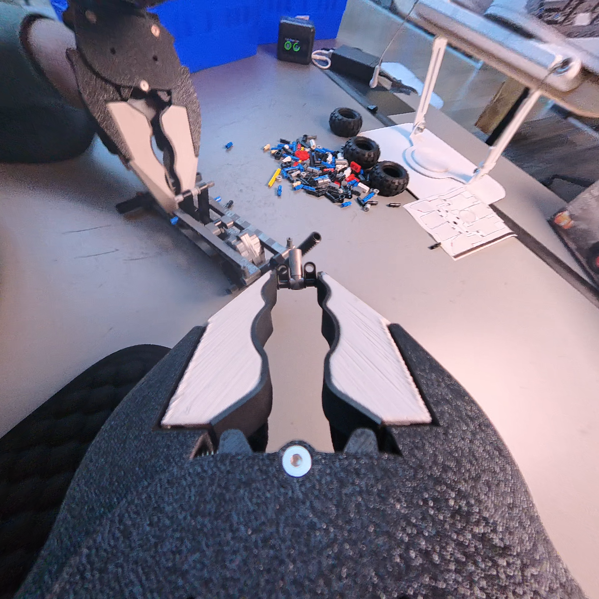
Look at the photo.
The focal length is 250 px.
1. Compared with the surface at (338, 228), is the surface at (263, 551) closer to the camera? Answer yes or no.
yes
2. What is the direct line distance between the surface at (476, 102) and the surface at (263, 551)? Use mm. Tell me briefly.
Measured point to point, the surface at (476, 102) and the surface at (263, 551) are 3509mm apart.
3. i need the depth for the surface at (409, 371)
Use mm. Tell me briefly.
From where the picture was taken, the surface at (409, 371) is about 76mm away.
4. From the camera, how far is the surface at (568, 51)? Use mm. Tell me briefly.
The estimated depth of the surface at (568, 51) from the camera is 222mm.
